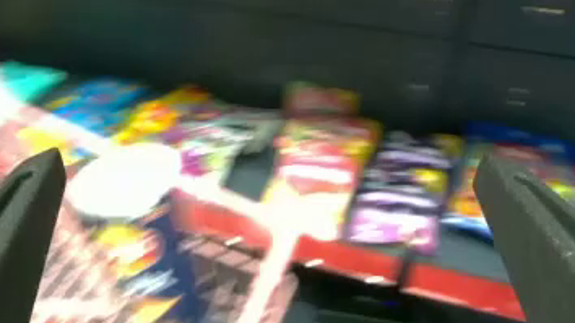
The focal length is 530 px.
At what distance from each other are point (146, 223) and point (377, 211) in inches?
17.35

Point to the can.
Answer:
[145, 260]

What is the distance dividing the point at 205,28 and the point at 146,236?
629mm

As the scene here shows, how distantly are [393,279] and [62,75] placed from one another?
739 mm

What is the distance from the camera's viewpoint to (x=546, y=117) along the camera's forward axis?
0.864 meters

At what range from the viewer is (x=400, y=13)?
32.63 inches

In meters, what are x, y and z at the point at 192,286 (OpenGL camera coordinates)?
(-0.078, -0.105, -0.427)

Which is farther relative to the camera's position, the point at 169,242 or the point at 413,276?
the point at 413,276

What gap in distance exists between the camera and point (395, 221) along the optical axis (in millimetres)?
729

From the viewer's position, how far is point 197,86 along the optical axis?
1011mm

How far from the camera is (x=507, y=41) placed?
812 millimetres

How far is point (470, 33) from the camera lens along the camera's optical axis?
81.9cm

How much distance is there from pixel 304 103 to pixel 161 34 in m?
0.291

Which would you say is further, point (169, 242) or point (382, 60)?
point (382, 60)

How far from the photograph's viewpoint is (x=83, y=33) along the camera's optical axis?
101.1cm

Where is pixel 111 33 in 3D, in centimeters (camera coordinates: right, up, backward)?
(-33.6, 24.3, -99.3)

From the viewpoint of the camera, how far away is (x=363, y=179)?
2.630ft
